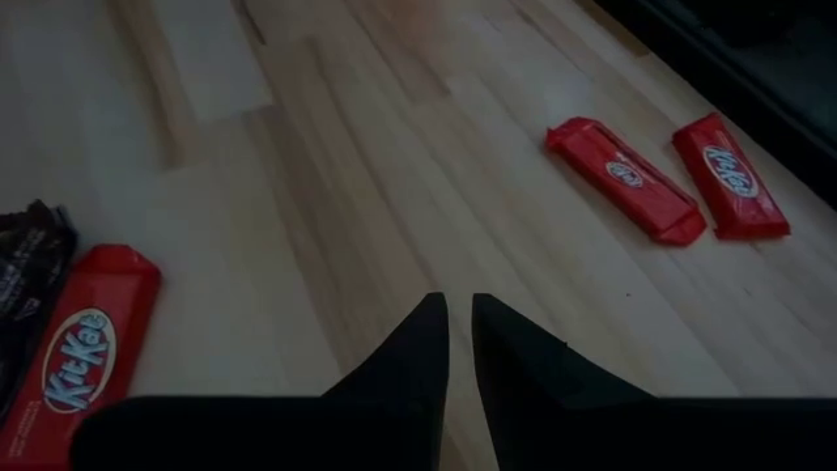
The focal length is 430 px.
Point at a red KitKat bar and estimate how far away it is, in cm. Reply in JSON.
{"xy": [80, 373], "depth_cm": 14.6}
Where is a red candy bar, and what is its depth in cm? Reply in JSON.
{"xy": [742, 207], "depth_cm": 21.4}
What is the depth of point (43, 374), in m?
0.145
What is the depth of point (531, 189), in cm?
22.0
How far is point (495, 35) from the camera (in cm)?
28.7
